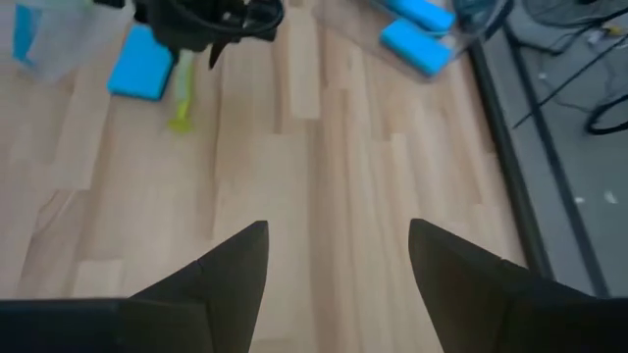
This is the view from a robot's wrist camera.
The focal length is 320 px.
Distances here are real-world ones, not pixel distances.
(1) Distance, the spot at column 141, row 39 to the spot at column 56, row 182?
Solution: 21 cm
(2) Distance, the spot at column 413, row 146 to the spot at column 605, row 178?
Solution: 166 cm
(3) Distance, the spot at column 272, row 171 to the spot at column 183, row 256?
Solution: 14 cm
